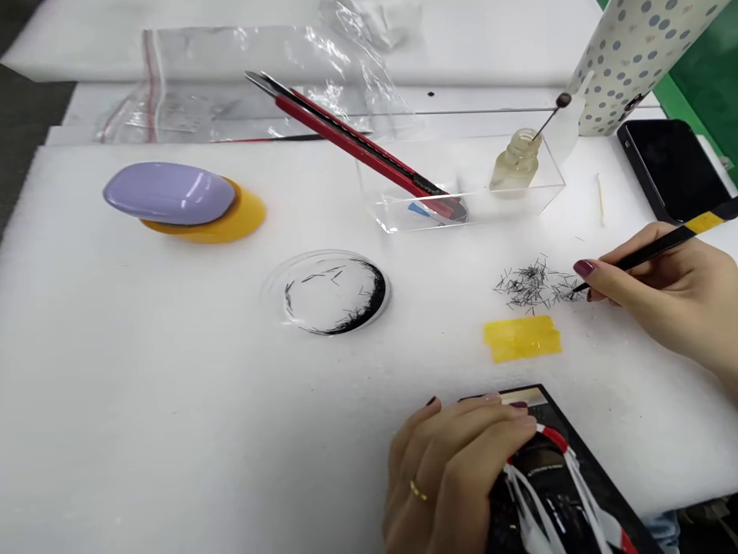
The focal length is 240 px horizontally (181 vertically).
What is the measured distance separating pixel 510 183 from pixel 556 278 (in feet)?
0.32

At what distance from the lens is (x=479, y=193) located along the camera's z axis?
164 mm

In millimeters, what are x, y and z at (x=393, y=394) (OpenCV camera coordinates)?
(15, 100, 165)

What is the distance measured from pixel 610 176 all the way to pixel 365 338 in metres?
0.27

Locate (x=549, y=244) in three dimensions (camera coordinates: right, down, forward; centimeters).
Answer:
(13.6, -3.6, 15.7)

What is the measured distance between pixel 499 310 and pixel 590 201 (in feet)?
0.49

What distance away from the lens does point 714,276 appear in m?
0.06

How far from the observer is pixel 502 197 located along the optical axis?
159 millimetres

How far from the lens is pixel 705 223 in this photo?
6.8 centimetres

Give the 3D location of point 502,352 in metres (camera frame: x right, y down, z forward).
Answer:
(0.086, 0.070, 0.148)

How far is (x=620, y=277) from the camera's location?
0.314 ft

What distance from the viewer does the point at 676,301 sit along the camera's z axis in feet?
0.24

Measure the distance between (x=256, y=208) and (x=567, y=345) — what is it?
0.27m

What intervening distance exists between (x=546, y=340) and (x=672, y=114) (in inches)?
14.96

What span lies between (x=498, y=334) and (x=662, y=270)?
0.389ft

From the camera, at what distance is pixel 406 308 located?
7.00 inches

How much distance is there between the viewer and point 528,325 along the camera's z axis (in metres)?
0.15

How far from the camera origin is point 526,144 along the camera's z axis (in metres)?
0.12
